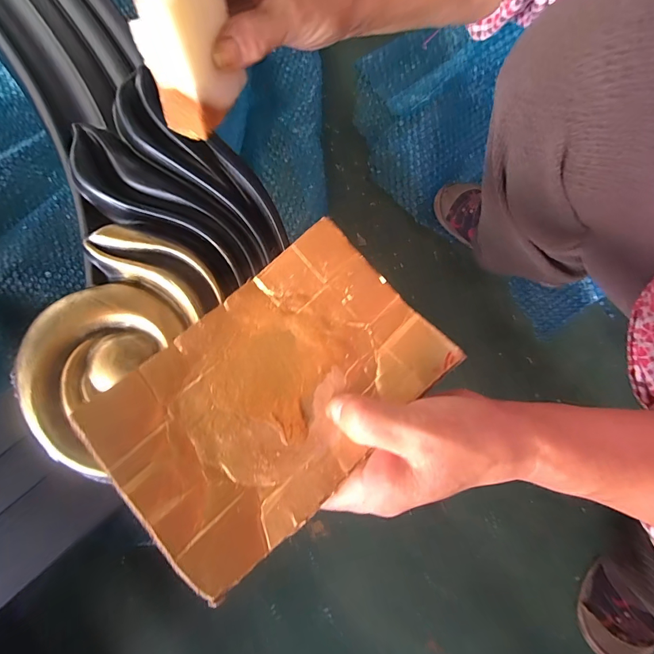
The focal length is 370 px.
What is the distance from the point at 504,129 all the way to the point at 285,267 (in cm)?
20.5

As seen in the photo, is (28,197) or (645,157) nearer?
(645,157)

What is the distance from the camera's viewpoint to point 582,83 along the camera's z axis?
21.1 centimetres

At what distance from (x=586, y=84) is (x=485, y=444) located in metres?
0.207

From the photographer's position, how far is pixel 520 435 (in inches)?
7.50

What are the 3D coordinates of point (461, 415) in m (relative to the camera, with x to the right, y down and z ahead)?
(0.064, 0.042, 0.183)

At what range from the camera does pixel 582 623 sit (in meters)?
0.478

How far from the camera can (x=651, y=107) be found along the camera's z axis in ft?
0.686

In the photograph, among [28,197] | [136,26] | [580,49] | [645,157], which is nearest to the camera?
[136,26]

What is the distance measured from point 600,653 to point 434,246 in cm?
53.7

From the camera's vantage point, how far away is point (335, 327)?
0.214 meters

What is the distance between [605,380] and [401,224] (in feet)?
1.208

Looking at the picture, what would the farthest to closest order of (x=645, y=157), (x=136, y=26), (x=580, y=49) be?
(x=645, y=157)
(x=580, y=49)
(x=136, y=26)

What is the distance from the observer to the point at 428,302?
1.861 ft

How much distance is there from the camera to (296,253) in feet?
0.701

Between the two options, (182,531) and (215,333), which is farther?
(215,333)

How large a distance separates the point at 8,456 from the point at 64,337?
0.080 meters

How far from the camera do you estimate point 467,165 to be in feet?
1.929

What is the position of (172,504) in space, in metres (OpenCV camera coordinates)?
(-0.072, 0.082, 0.174)

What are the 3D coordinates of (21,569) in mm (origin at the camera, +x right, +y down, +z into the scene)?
(-177, 139, 213)

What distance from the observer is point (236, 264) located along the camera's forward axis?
0.264 meters

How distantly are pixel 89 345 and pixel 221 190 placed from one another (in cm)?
14.5
